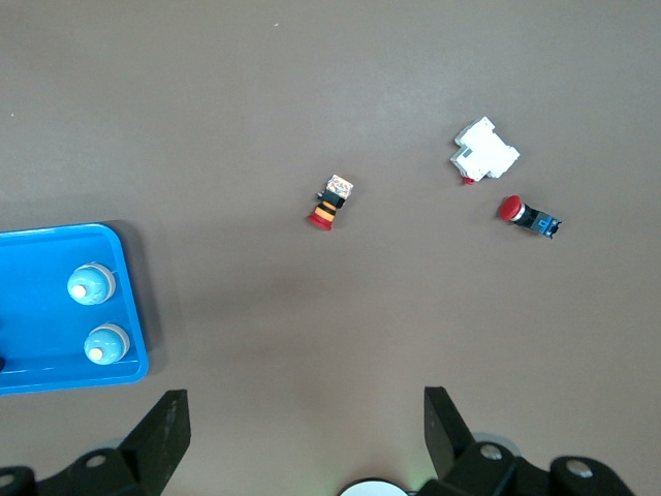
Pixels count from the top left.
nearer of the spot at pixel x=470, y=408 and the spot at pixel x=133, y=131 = The spot at pixel x=133, y=131
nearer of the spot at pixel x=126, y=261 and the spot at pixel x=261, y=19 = The spot at pixel x=261, y=19
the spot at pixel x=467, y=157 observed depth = 0.55 m
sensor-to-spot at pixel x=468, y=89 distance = 0.55 m
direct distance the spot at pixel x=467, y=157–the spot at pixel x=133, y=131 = 0.48 m
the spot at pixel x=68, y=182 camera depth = 0.60 m
